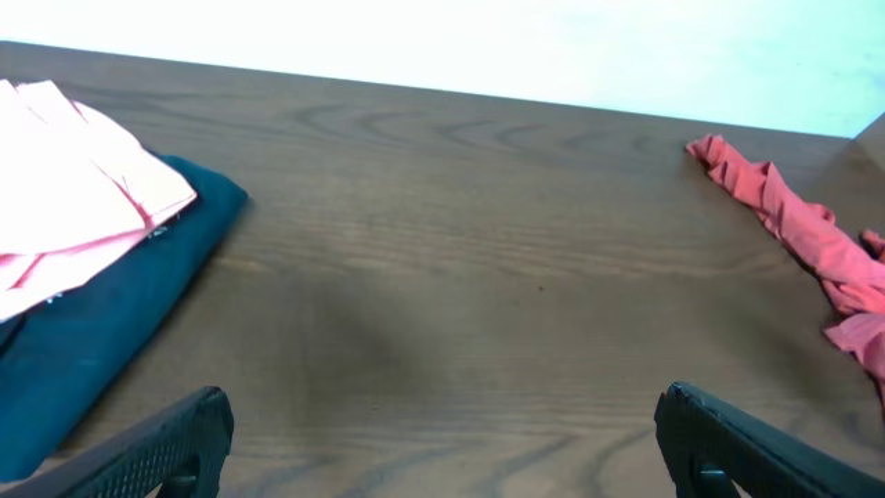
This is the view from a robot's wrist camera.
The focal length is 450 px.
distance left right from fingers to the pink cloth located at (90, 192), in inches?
10in left.
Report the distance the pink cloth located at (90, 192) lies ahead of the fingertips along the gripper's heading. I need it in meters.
0.23m.
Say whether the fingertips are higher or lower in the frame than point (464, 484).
Higher.
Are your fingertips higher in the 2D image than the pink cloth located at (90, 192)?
No.
